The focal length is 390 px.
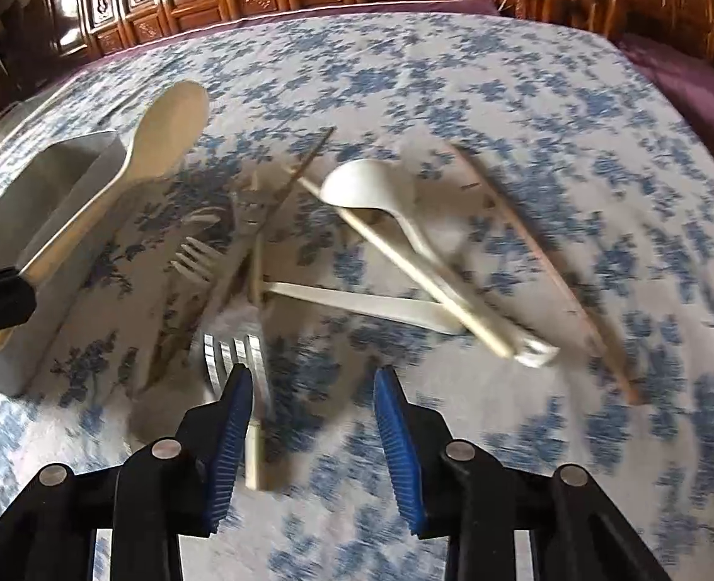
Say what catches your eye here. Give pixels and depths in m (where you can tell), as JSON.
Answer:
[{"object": "metal fork", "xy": [237, 357]}, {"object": "plastic fork", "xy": [196, 259], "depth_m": 0.197}, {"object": "metal tray", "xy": [63, 196]}, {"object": "white spoon", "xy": [365, 190], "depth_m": 0.205}]

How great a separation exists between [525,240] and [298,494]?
0.172 m

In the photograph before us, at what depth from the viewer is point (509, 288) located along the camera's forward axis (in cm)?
18.6

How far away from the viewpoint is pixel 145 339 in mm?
187

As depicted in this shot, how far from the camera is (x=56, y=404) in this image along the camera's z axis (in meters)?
0.165

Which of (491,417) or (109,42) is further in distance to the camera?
(109,42)

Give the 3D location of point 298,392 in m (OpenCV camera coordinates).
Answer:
(-0.025, 0.045, 0.165)

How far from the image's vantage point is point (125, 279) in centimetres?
21.6

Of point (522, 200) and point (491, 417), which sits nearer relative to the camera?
point (491, 417)

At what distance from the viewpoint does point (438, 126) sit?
0.277 m

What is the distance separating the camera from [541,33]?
421 millimetres

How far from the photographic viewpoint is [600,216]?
21.0cm

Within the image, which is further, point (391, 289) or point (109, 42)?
point (109, 42)

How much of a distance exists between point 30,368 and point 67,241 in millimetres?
125

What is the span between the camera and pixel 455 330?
0.173 m

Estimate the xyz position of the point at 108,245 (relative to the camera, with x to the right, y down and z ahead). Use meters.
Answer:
(-0.177, -0.032, 0.237)

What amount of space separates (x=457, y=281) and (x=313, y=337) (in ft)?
0.250

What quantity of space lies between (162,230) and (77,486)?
0.210 metres
